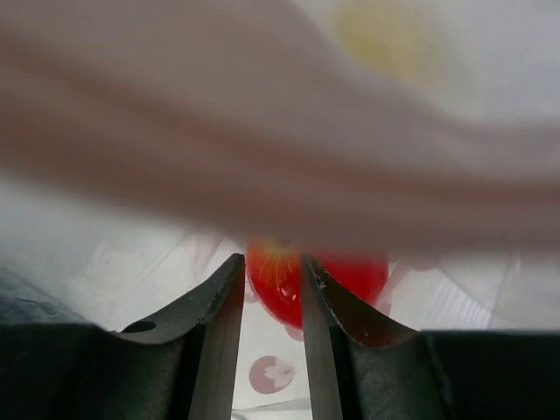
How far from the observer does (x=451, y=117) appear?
0.250 metres

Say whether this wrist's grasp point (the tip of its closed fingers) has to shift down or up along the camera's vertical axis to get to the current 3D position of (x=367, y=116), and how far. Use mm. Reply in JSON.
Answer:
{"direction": "up", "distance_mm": 95}

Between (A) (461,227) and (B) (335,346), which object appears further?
(A) (461,227)

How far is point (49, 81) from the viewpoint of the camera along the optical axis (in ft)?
1.139

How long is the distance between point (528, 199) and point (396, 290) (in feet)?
0.373

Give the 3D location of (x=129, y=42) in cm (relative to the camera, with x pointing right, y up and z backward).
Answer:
(-14.2, 16.1, -32.0)

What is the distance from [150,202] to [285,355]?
7.42 inches

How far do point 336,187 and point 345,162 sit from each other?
21mm

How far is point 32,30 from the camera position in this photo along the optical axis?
1.138 ft

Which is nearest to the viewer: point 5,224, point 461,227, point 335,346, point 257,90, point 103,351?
point 103,351

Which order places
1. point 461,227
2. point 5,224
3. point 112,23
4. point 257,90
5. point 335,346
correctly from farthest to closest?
point 5,224
point 112,23
point 257,90
point 461,227
point 335,346

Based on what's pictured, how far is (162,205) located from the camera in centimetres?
32.4

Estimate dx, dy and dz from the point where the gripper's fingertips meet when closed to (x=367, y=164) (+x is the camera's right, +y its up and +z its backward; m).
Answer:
(0.072, 0.058, -0.118)

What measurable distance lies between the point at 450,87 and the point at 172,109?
0.232m

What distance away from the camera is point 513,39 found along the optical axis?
236mm

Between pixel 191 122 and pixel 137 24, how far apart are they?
0.110 m

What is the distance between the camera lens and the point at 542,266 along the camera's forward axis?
240 mm

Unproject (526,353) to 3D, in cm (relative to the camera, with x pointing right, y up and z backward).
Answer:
(2.4, -1.3, -3.3)

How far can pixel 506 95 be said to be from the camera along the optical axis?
0.785ft

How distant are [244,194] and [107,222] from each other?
0.154m

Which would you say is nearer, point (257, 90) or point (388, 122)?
point (388, 122)

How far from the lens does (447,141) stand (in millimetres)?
252

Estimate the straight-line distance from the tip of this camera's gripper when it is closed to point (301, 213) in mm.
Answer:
138

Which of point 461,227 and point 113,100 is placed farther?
point 113,100

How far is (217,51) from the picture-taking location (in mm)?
298

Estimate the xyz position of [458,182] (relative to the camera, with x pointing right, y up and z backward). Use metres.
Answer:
(0.132, 0.022, -0.251)

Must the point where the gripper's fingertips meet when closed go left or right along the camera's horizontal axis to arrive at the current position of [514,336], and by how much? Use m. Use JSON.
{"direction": "right", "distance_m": 0.027}
